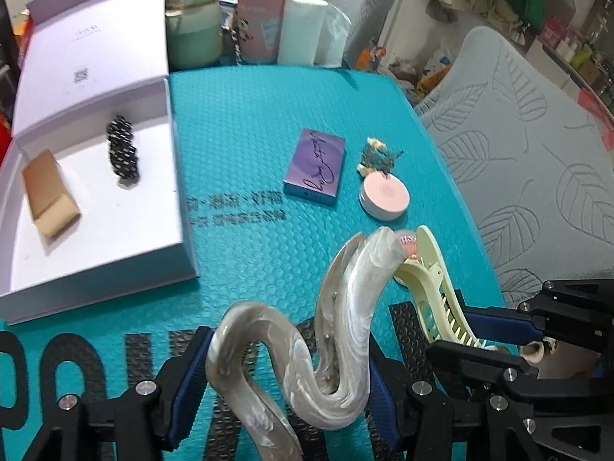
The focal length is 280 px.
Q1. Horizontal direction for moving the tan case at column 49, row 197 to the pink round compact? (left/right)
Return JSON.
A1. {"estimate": "right"}

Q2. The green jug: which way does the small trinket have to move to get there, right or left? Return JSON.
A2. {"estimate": "left"}

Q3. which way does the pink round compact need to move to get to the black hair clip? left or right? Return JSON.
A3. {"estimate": "left"}

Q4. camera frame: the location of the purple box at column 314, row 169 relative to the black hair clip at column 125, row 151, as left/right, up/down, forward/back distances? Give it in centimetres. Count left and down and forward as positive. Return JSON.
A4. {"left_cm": -19.1, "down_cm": 2.3, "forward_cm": 2.1}

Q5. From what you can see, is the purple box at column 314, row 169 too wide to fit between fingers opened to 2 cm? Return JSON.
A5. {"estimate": true}

